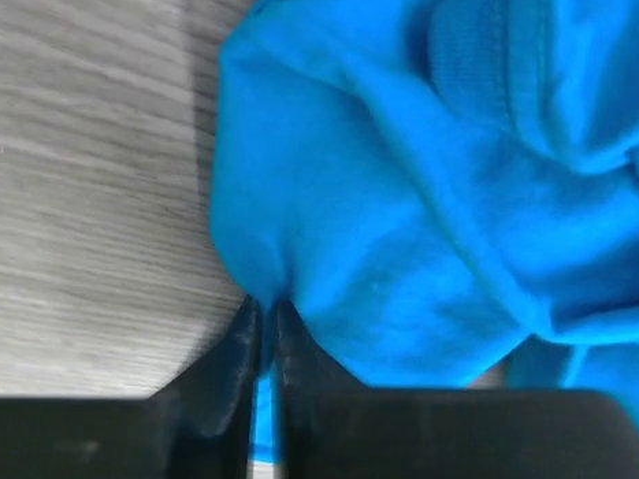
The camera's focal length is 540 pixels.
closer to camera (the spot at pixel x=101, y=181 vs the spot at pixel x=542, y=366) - The spot at pixel x=101, y=181.
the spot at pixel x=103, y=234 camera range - 5 inches.
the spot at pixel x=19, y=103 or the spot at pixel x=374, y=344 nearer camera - The spot at pixel x=19, y=103.
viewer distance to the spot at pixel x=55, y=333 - 5 inches.
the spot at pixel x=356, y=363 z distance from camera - 6 inches.
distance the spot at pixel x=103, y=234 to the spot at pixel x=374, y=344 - 3 inches.
